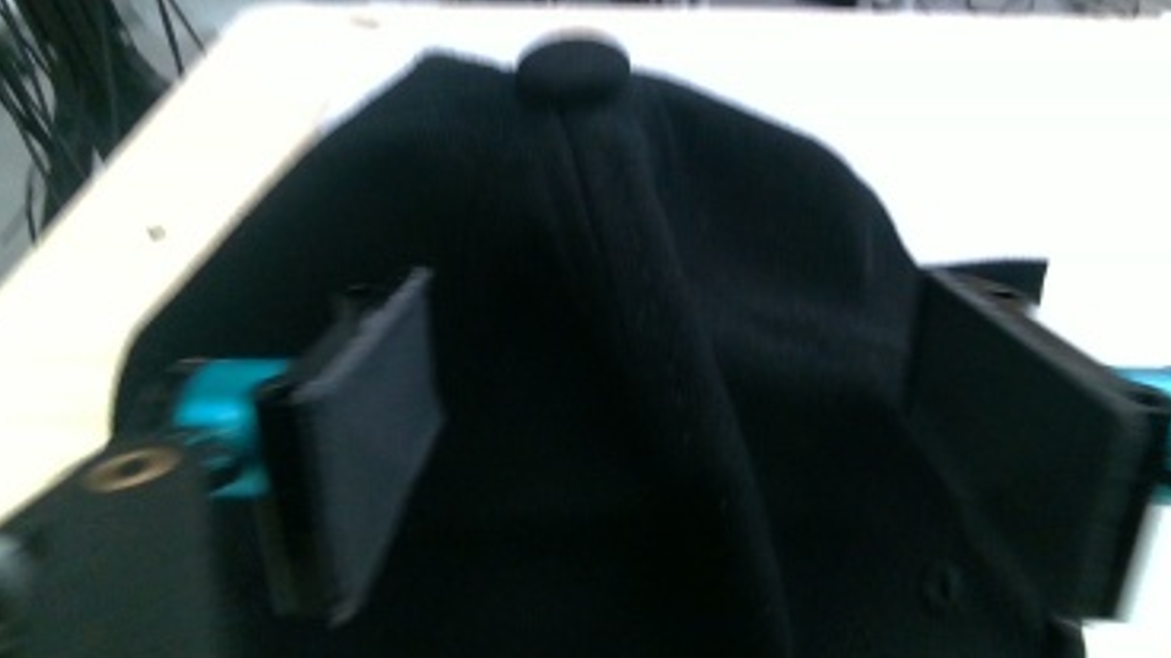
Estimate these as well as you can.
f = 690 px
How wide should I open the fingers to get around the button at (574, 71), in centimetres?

1.6 cm

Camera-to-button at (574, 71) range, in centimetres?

9.6 cm

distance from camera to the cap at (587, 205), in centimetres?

9.1 cm

